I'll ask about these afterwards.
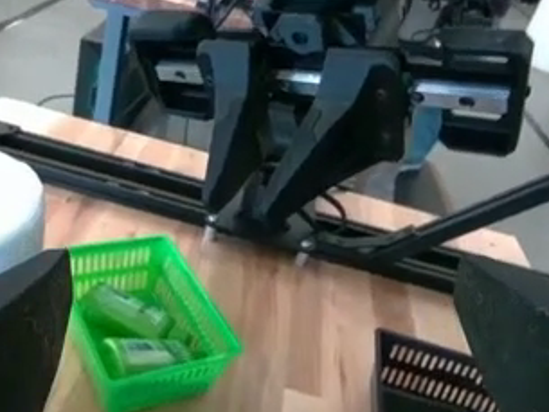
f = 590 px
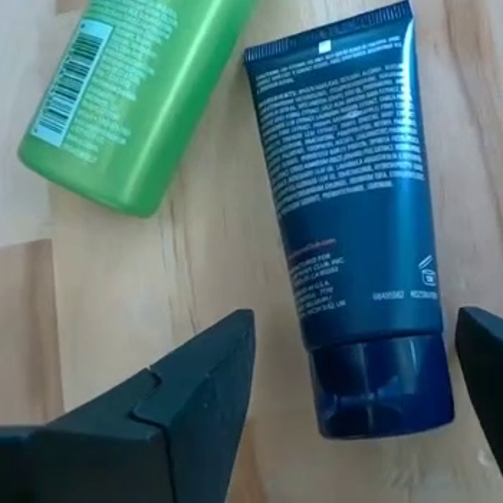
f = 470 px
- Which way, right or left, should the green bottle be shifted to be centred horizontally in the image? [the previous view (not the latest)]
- right
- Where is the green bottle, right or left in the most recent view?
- left
